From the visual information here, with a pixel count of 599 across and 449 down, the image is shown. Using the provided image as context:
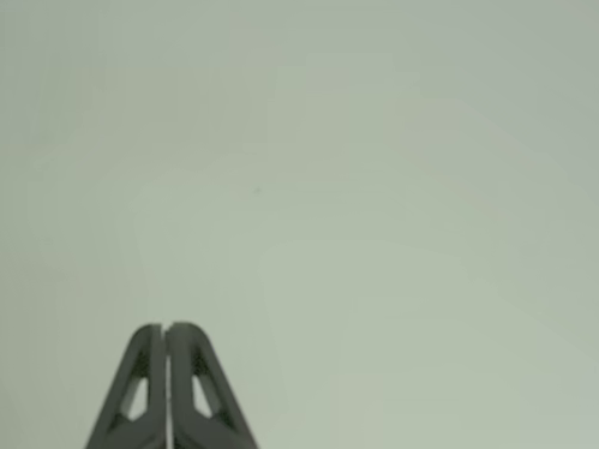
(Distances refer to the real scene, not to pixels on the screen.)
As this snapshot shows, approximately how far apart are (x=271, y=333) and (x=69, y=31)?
1.392 ft

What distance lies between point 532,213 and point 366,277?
7.52 inches

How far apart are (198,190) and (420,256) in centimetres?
27.3

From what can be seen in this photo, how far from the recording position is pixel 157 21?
0.582 metres

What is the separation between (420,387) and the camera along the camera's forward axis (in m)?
0.822

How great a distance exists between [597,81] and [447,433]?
47.8 cm

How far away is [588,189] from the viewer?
736 mm

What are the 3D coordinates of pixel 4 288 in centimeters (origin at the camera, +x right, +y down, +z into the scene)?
(-35.6, 7.5, 65.8)

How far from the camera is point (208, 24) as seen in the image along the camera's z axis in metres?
0.594

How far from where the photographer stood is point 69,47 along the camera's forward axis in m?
0.572

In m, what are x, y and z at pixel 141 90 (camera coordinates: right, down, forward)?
(-0.162, -0.139, 0.604)

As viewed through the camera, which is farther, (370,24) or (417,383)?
(417,383)

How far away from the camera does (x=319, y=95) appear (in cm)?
64.4

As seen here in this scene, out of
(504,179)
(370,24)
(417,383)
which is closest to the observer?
(370,24)

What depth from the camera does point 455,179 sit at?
70.6 centimetres

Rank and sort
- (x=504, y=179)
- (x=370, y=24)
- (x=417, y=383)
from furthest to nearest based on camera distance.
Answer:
(x=417, y=383) → (x=504, y=179) → (x=370, y=24)

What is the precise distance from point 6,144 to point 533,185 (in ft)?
1.893

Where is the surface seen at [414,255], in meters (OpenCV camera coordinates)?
(0.131, 0.038, 0.738)

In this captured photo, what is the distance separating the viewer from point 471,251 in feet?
2.450

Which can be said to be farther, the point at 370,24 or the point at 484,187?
the point at 484,187

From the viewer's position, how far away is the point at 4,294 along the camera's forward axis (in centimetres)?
66.2

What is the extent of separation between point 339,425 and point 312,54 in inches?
19.51

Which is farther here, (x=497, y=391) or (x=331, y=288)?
(x=497, y=391)
